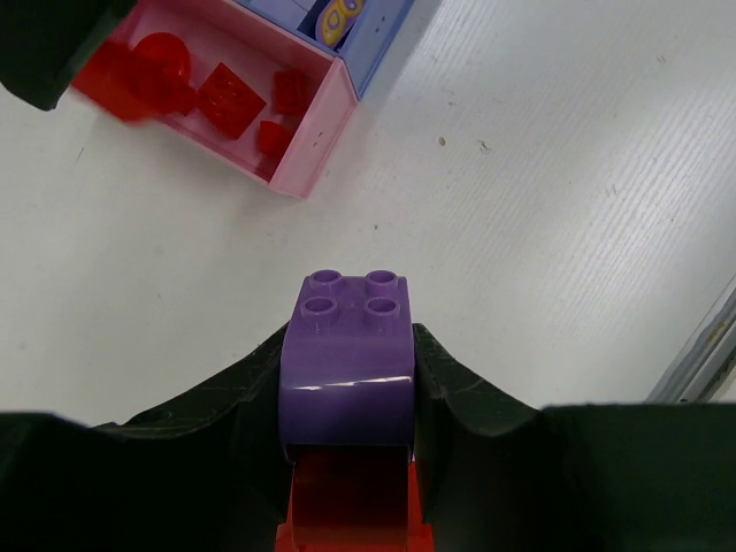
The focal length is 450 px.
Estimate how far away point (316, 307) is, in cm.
12.1
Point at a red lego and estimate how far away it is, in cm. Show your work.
Position in the image: (231, 106)
Edges: (210, 121), (244, 83)
Size in the image = √((244 − 210)² + (121 − 83)²) = 51 px
True size ≈ 3.3 cm
Distance from the camera = focal length × true size ÷ size in the image = 450 × 3.3 ÷ 51 = 29.1 cm
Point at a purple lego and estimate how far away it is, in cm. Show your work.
Position in the image: (346, 388)
Edges: (281, 358), (413, 358)
Size in the image = 413 − 281 = 132 px
True size ≈ 3.1 cm
Distance from the camera = focal length × true size ÷ size in the image = 450 × 3.1 ÷ 132 = 10.6 cm
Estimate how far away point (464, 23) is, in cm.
28.5
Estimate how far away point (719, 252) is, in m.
0.287
